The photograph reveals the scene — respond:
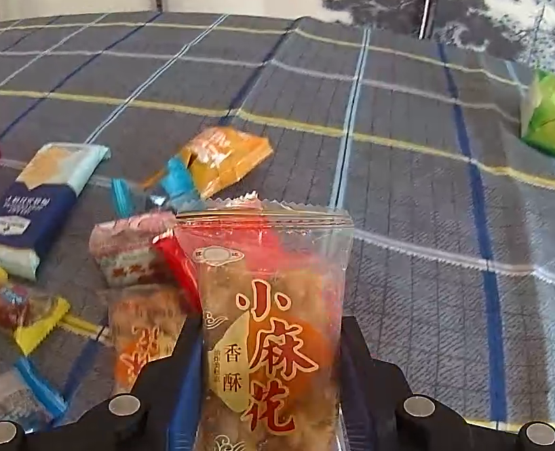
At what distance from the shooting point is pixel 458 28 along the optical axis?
2.023 ft

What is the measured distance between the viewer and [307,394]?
0.102 meters

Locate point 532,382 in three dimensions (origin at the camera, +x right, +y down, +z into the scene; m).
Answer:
(0.139, 0.086, 0.184)

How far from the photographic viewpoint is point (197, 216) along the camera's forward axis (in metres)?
0.126

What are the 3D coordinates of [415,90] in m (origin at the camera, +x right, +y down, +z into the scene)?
(0.145, -0.140, 0.404)

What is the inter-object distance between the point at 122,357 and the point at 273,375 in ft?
0.324

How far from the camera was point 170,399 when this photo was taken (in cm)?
8.1

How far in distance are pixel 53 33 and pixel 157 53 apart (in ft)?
0.781

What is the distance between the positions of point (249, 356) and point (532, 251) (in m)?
0.233

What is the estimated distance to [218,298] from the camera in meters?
0.112

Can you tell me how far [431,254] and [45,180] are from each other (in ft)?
0.877

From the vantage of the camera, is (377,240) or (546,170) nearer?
(377,240)

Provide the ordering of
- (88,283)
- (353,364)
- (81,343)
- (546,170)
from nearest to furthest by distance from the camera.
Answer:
(353,364) → (81,343) → (88,283) → (546,170)

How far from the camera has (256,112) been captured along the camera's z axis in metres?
0.357

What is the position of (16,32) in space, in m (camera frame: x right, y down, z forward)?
(-0.445, -0.330, 0.556)

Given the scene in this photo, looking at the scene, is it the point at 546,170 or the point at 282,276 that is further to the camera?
the point at 546,170

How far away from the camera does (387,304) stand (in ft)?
0.727

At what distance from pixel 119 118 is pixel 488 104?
0.372 m

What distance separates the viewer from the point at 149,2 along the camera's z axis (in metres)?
0.717

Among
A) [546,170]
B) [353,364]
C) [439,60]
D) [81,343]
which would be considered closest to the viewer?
[353,364]

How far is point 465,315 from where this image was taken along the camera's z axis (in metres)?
0.219

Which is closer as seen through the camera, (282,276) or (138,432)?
(138,432)

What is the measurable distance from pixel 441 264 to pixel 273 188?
0.405 feet
